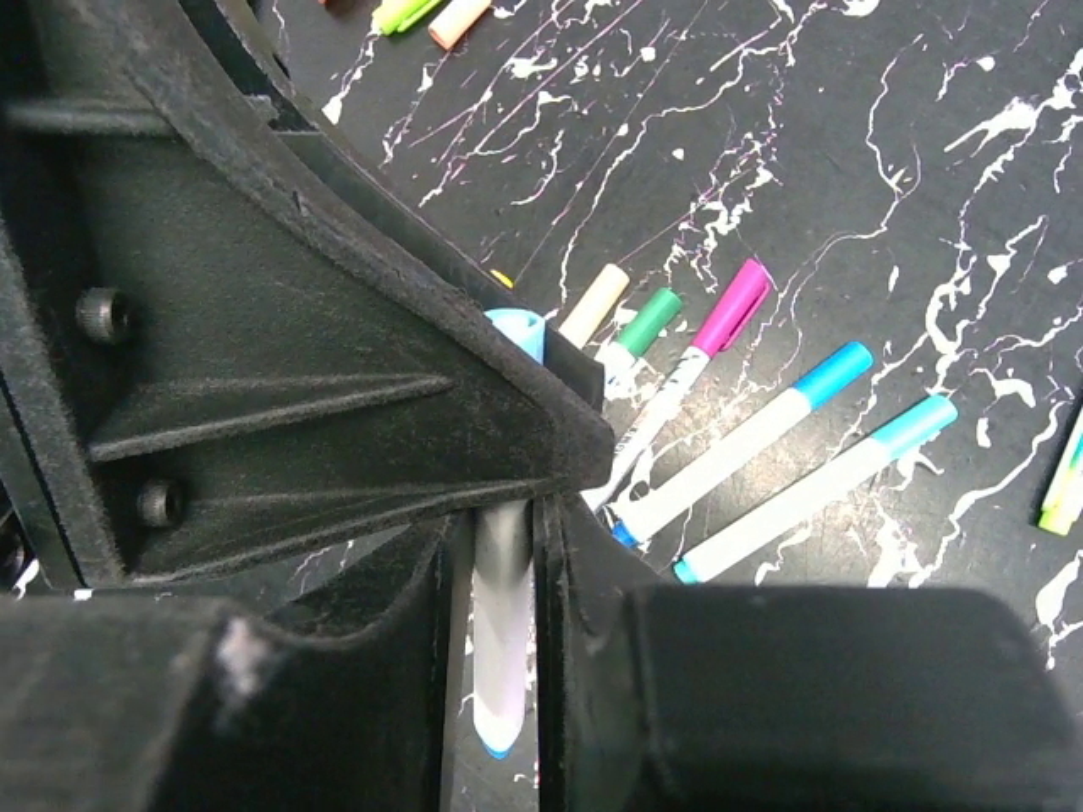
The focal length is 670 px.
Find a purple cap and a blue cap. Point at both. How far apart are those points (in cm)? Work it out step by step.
Purple cap: at (750, 286), depth ≈ 26.5 cm
Blue cap: at (848, 364), depth ≈ 25.7 cm
Difference in the image plane ≈ 4.8 cm
Depth difference = 26.5 − 25.7 = 0.8 cm
Distance = √(difference in the image plane² + depth difference²) = √(4.8² + 0.8²) = 4.9 cm
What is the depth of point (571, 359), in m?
0.131
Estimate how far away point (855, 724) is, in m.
0.031
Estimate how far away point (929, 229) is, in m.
0.264
